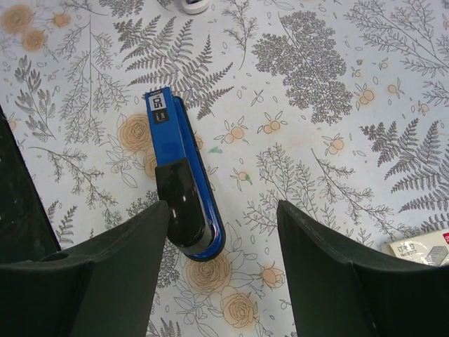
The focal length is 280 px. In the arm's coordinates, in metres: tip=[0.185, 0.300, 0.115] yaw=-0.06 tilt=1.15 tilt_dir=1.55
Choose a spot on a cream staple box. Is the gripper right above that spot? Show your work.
Cream staple box: pixel (428, 248)
Going straight down, the gripper lands at: (231, 223)
Offset right in the picture ≈ 0.154 m
Offset up in the picture ≈ -0.021 m
Picture right, in the arm's axes = (cos(yaw), sin(yaw)) = (cos(-0.06), sin(-0.06)) = (0.998, -0.060)
Picture up, in the arm's axes = (-sin(yaw), cos(yaw)) = (0.060, 0.998)
Move = offset right · picture right + offset up · picture up = 0.154 · (0.998, -0.060) + (-0.021) · (0.060, 0.998) = (0.152, -0.030) m
Target = tip + move = (0.185, 0.300) + (0.152, -0.030) = (0.337, 0.270) m
Length of the move = √(0.152² + (-0.030)²) = 0.155 m
Lined up (within 0.02 m)? 0.155 ≥ 0.02, so no
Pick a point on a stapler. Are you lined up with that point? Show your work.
Stapler: pixel (197, 233)
Going straight down, the gripper lands at: (231, 223)
Offset right in the picture ≈ -0.018 m
Offset up in the picture ≈ -0.012 m
Picture right, in the arm's axes = (cos(yaw), sin(yaw)) = (cos(-0.06), sin(-0.06)) = (0.998, -0.060)
Picture up, in the arm's axes = (-sin(yaw), cos(yaw)) = (0.060, 0.998)
Move = offset right · picture right + offset up · picture up = -0.018 · (0.998, -0.060) + (-0.012) · (0.060, 0.998) = (-0.019, -0.011) m
Target = tip + move = (0.185, 0.300) + (-0.019, -0.011) = (0.166, 0.289) m
Length of the move = √((-0.019)² + (-0.011)²) = 0.022 m
Lined up (within 0.02 m)? 0.022 ≥ 0.02, so no
